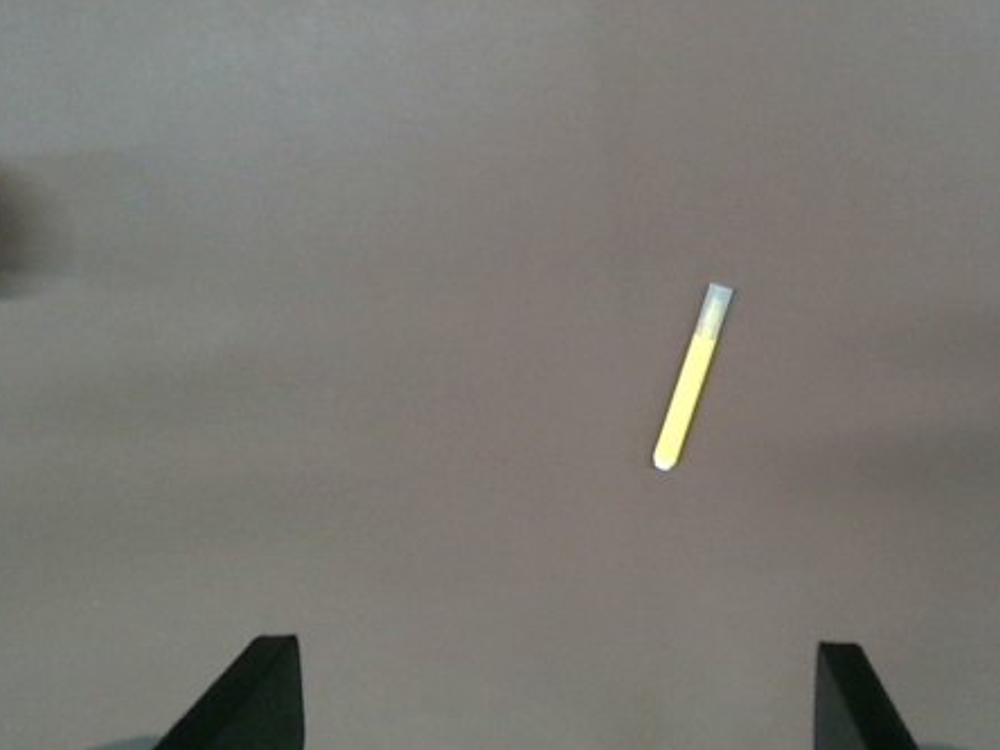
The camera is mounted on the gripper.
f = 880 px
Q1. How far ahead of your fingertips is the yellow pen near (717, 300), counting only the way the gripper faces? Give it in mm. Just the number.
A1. 420

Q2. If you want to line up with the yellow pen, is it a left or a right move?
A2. right

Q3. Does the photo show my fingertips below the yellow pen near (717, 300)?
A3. yes

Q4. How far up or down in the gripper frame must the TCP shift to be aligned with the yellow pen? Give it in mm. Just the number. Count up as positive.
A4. 40

